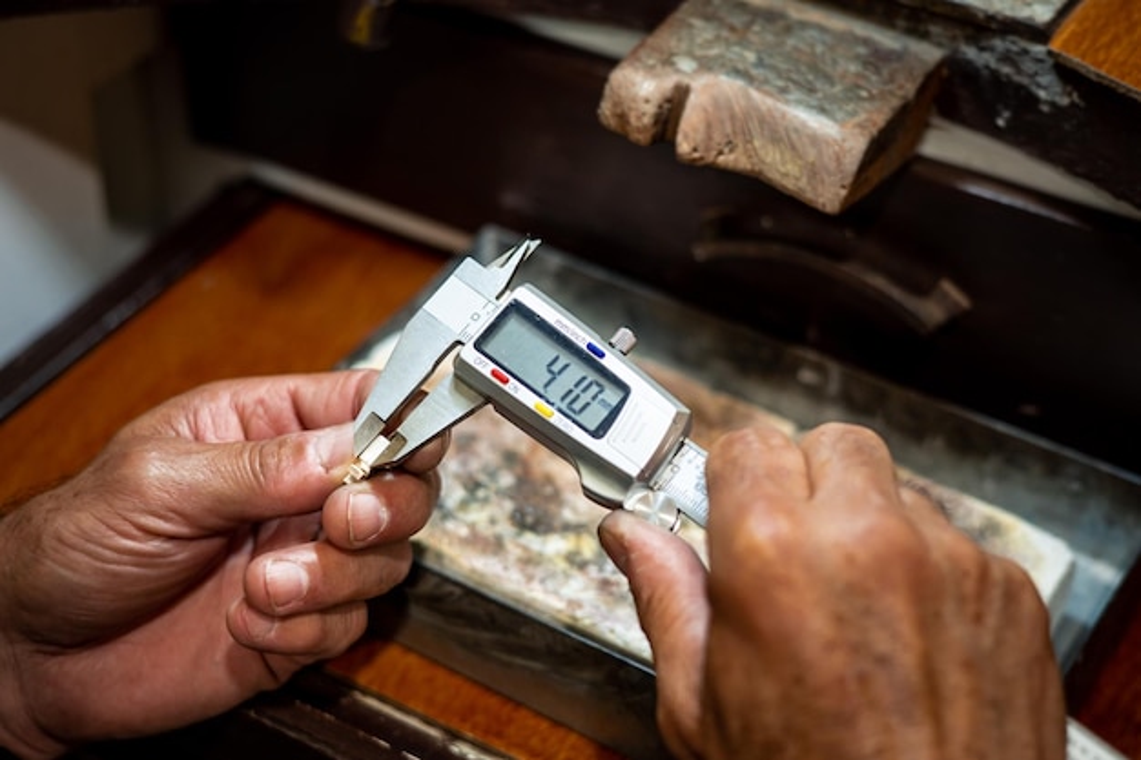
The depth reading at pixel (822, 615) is 47.7 cm.
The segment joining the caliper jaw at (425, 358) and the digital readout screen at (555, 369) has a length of 3.4 cm.
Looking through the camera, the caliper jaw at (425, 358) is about 52.9 cm away.
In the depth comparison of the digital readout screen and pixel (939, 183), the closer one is the digital readout screen.
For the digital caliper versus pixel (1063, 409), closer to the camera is the digital caliper.
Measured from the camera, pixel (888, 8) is 63.7 cm away.
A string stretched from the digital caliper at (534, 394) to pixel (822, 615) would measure 9.6 cm.
